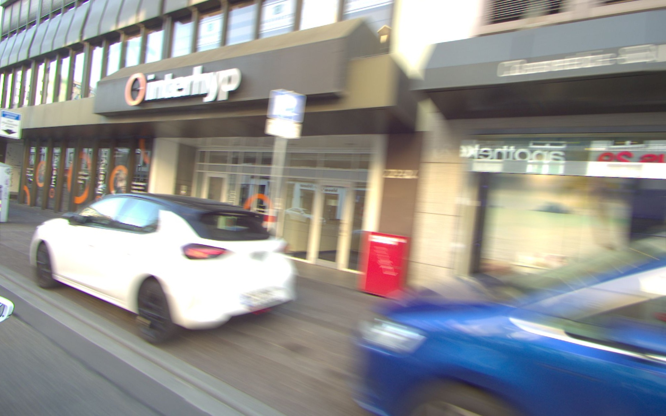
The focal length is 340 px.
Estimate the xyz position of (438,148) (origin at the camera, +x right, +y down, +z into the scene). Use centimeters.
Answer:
(184, -116, 602)

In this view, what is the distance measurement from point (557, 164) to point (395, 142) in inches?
105

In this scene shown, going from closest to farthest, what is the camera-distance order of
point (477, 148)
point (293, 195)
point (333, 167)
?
1. point (477, 148)
2. point (293, 195)
3. point (333, 167)

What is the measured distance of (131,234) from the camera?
370 cm

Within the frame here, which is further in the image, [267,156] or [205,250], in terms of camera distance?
[267,156]

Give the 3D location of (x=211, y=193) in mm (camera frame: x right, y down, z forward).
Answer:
(-4558, -834, 12654)

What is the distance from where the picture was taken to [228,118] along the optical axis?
6.75 m

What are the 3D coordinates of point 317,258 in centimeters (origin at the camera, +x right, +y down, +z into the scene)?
(-51, 121, 1042)

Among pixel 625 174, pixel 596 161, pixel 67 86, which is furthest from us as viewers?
pixel 67 86

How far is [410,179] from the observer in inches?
250

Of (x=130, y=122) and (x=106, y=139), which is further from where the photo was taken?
(x=106, y=139)

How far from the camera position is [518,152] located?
19.0ft

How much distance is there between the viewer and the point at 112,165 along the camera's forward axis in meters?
12.0

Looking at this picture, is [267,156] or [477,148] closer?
[477,148]

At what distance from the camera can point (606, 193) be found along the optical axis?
5245 millimetres

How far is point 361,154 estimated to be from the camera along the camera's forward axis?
338 inches

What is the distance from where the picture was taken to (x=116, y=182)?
11.8 meters

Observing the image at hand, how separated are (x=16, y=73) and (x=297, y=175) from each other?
1788 centimetres

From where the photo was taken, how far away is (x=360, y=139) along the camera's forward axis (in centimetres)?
723

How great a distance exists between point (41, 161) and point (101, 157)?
5.51 meters

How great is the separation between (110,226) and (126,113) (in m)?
5.61

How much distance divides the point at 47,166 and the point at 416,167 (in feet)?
53.5

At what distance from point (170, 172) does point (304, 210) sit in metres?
4.54
